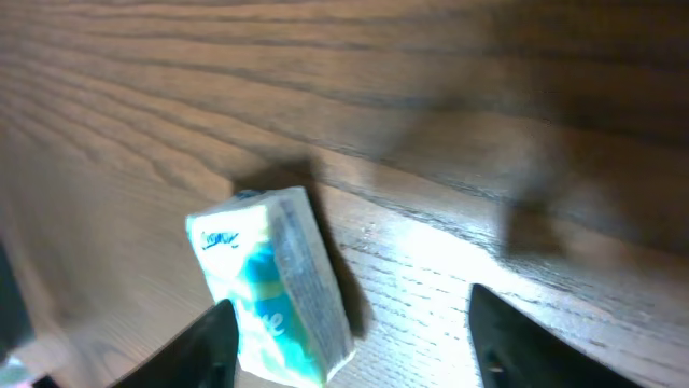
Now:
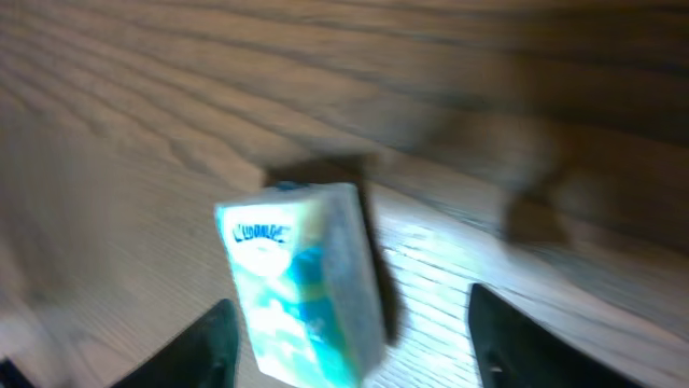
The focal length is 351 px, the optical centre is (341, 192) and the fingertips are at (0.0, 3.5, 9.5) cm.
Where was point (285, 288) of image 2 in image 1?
[244, 288]
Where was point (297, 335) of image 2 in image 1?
[260, 331]
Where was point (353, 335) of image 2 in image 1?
[313, 328]
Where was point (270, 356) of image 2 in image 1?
[245, 352]
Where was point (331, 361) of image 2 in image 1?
[293, 354]
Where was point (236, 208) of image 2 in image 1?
[201, 218]
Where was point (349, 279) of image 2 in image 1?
[305, 276]
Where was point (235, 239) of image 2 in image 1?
[201, 247]
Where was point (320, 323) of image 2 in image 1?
[279, 319]
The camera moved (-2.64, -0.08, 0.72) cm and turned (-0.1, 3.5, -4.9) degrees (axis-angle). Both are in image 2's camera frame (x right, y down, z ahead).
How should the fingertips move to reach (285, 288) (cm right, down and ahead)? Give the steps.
Same point in image 1: (244, 288)
Lens distortion: small
Without the rotation = (244, 288) rotated by (0.1, -3.5, 4.9) degrees = (213, 280)
Shift in x = 213 − 285 = -72 px
Pixels from centre = 213 − 341 = -128 px
Depth = (focal length × move right − pixels from centre × move ahead) ÷ shift = (351 × (-2.64) − (-128) × 0.72) ÷ (-72) = (-926.64 − (-92.16)) ÷ (-72) = -834.48 ÷ (-72) = 11.6 cm
Right of the camera = (x − centre x) × depth ÷ focal length = (285 − 341) × 11.6 ÷ 351 = -1.9 cm
Down from the camera = (y − centre y) × depth ÷ focal length = (288 − 192) × 11.6 ÷ 351 = 3.2 cm
From the fingertips = (right, down, depth) − fingertips = (-1.9, 3.2, 11.6) − (0.0, 3.5, 9.5) = (-1.9, -0.3, 2.1) cm
Is that point where the fingertips would close? no
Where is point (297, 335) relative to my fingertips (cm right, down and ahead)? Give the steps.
Same point in image 1: (260, 331)
Lens distortion: small
Without the rotation = (260, 331) rotated by (0.1, -3.5, 4.9) degrees = (225, 324)
Shift in x = 225 − 297 = -72 px
Pixels from centre = 225 − 341 = -116 px
Depth = (focal length × move right − pixels from centre × move ahead) ÷ shift = (351 × (-2.64) − (-116) × 0.72) ÷ (-72) = (-926.64 − (-83.52)) ÷ (-72) = -843.12 ÷ (-72) = 11.7 cm
Right of the camera = (x − centre x) × depth ÷ focal length = (297 − 341) × 11.7 ÷ 351 = -1.5 cm
Down from the camera = (y − centre y) × depth ÷ focal length = (335 − 192) × 11.7 ÷ 351 = 4.8 cm
From the fingertips = (right, down, depth) − fingertips = (-1.5, 4.8, 11.7) − (0.0, 3.5, 9.5) = (-1.5, 1.3, 2.2) cm
Is that point where the fingertips would close? no
